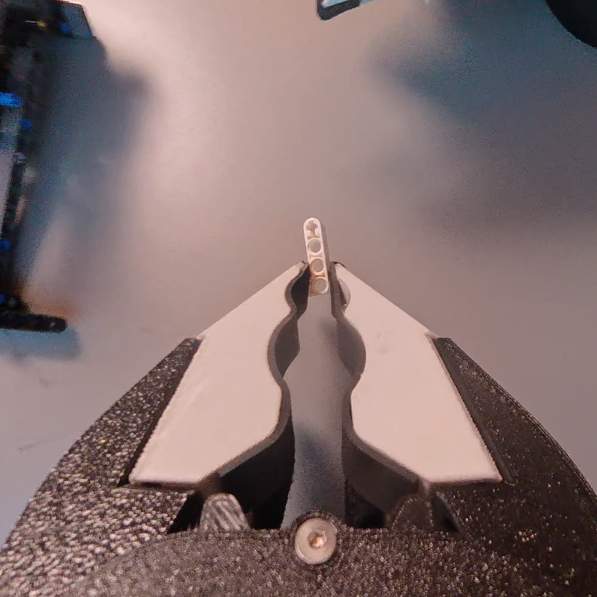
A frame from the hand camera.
Work out how far the surface at (590,564) is from the camera's viewpoint. A rough figure will do. Tell me briefly.
Answer:
From the lens, the surface at (590,564) is about 5 cm away.
Work out how far the surface at (582,356) is from the camera's viewpoint. A rough figure will do. Tell me briefly.
Answer:
From the lens, the surface at (582,356) is about 16 cm away.
Work out how far the surface at (375,271) is from the camera's viewpoint. A rough figure will do. Tell me briefly.
Answer:
From the lens, the surface at (375,271) is about 18 cm away.
Work out how far the surface at (42,78) is from the camera's viewpoint. A rough figure will do. Tell me briefly.
Answer:
From the lens, the surface at (42,78) is about 20 cm away.
Work out how far the surface at (280,195) is from the camera's viewpoint. A rough figure will do. Tell me briefly.
Answer:
From the lens, the surface at (280,195) is about 19 cm away.
Work out how far the surface at (65,242) is from the camera's viewpoint. A rough figure will do. Tell me briefly.
Answer:
From the lens, the surface at (65,242) is about 18 cm away.
Distance, the surface at (280,195) to the surface at (590,564)? A rough figure will do. Tell me briefly.
Answer:
The Euclidean distance from the surface at (280,195) to the surface at (590,564) measures 17 cm.
the camera and the surface at (368,39) more than 10 cm apart?
Answer:
yes
